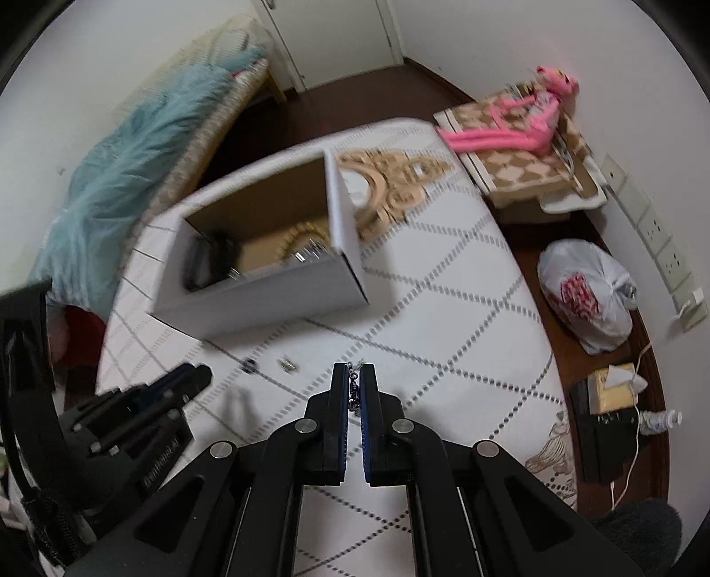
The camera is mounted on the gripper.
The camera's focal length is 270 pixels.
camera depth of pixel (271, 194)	24.5 cm.
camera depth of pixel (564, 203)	46.7 cm.
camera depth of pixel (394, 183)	27.0 cm.
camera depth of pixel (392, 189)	26.6 cm.
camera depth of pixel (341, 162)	31.6 cm.
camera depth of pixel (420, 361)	18.3 cm.
